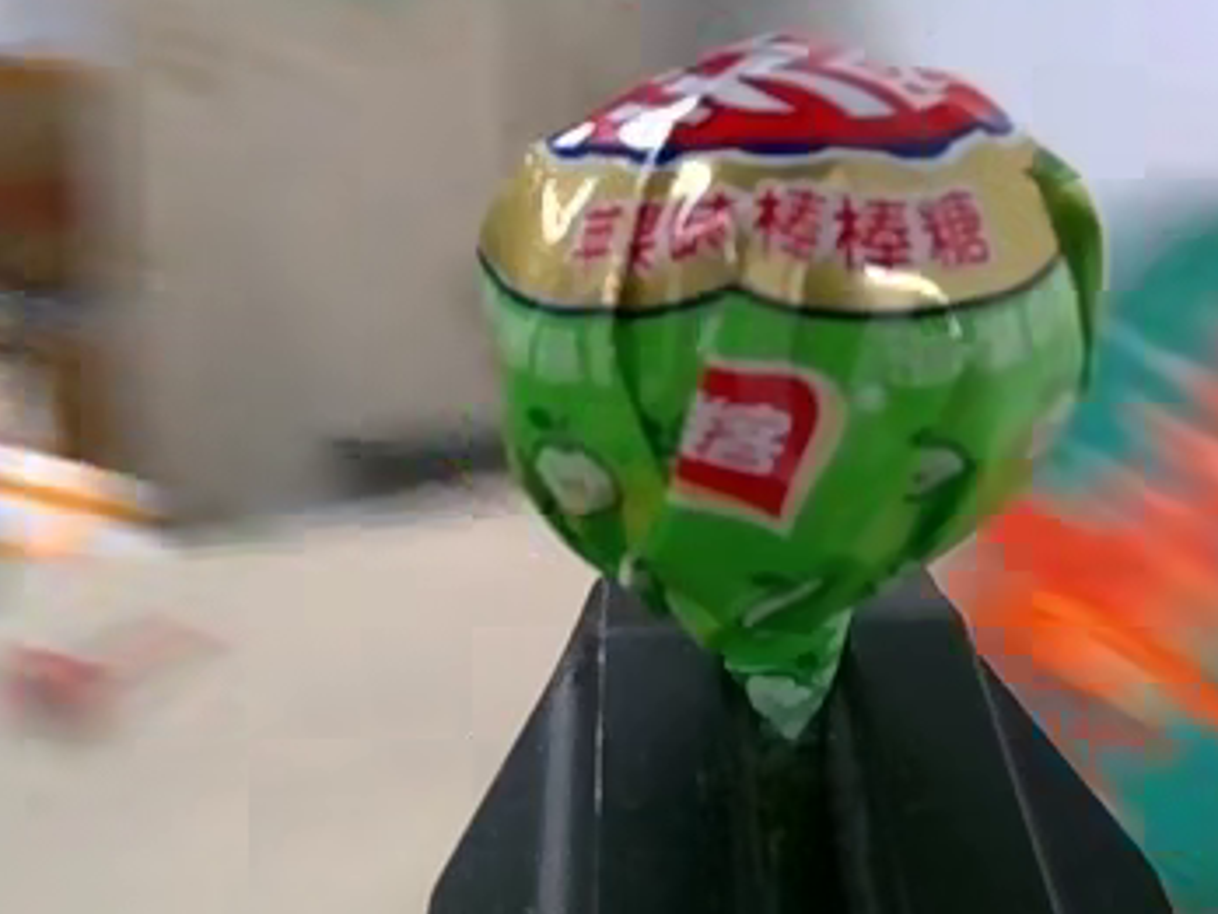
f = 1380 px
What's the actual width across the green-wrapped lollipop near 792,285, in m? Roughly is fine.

Somewhere near 0.03 m.

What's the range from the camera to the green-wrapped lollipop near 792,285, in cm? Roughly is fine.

6 cm.

